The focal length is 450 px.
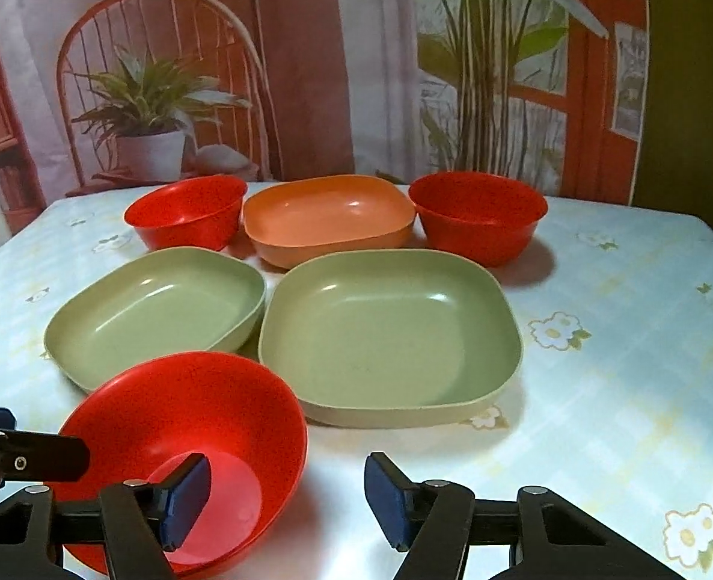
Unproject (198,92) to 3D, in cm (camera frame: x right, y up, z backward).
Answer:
(-22.6, 30.9, -60.9)

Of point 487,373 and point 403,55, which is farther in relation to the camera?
point 403,55

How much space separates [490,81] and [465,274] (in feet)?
1.137

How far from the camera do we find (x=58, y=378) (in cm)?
27.3

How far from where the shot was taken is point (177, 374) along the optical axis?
0.191 meters

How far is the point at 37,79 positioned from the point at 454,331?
851 millimetres

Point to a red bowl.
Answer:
(200,417)

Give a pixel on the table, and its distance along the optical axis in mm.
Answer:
(639, 387), 248 mm

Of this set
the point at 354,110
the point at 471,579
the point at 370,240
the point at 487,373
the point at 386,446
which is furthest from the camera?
the point at 354,110

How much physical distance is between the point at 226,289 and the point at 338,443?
0.161 meters

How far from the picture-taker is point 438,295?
31.7 cm

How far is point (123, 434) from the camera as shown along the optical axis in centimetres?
18.0

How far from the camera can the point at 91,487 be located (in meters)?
0.156

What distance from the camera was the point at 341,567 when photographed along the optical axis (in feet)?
0.550

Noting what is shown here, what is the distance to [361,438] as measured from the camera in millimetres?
228

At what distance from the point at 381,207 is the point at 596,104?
0.339 m

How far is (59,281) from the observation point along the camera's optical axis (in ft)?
1.292

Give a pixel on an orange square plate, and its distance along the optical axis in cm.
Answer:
[329,219], 43.7 cm

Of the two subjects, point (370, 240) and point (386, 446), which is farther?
point (370, 240)

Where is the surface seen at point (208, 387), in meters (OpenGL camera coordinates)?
(-0.067, -0.043, -0.192)
